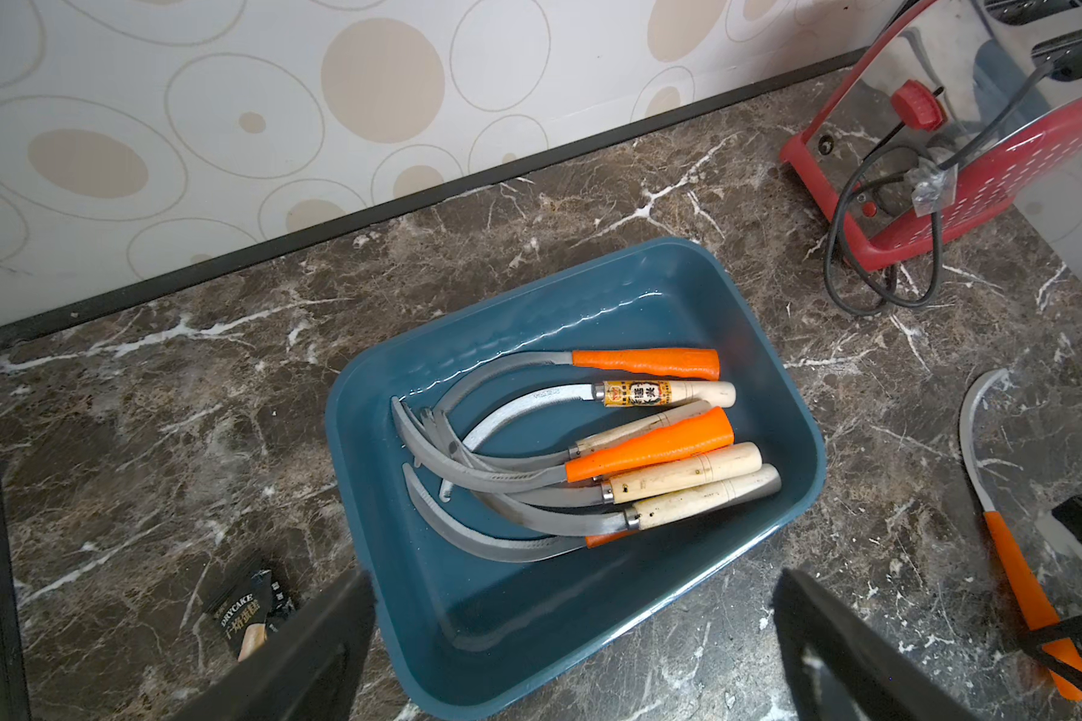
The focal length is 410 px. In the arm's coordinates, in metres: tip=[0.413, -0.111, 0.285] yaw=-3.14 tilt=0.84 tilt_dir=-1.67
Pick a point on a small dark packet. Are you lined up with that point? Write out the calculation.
Small dark packet: pixel (249, 620)
Spot straight below the gripper: (540, 544)
Error right in the picture ≈ -0.207 m
Error up in the picture ≈ -0.046 m
Picture right, in the arm's axes = (cos(yaw), sin(yaw)) = (cos(-3.14), sin(-3.14)) = (-1.000, -0.002)
Picture up, in the arm's axes = (-sin(yaw), cos(yaw)) = (0.002, -1.000)
Move = error right × picture right + error up × picture up = -0.207 × (-1.000, -0.002) + (-0.046) × (0.002, -1.000) = (0.207, 0.046) m
Target = tip + move = (0.413, -0.111) + (0.207, 0.046) = (0.620, -0.065) m
Length of the move = √(0.207² + 0.046²) = 0.212 m
Lined up (within 0.02 m)? 0.212 ≥ 0.02, so no
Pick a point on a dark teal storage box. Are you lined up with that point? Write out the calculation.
Dark teal storage box: pixel (811, 438)
Spot straight below the gripper: (540, 544)
Error right in the picture ≈ 0.219 m
Error up in the picture ≈ 0.076 m
Picture right, in the arm's axes = (cos(yaw), sin(yaw)) = (cos(-3.14), sin(-3.14)) = (-1.000, -0.002)
Picture up, in the arm's axes = (-sin(yaw), cos(yaw)) = (0.002, -1.000)
Move = error right × picture right + error up × picture up = 0.219 × (-1.000, -0.002) + 0.076 × (0.002, -1.000) = (-0.219, -0.076) m
Target = tip + move = (0.413, -0.111) + (-0.219, -0.076) = (0.194, -0.187) m
Length of the move = √((-0.219)² + (-0.076)²) = 0.232 m
Lined up (within 0.02 m)? 0.232 ≥ 0.02, so no
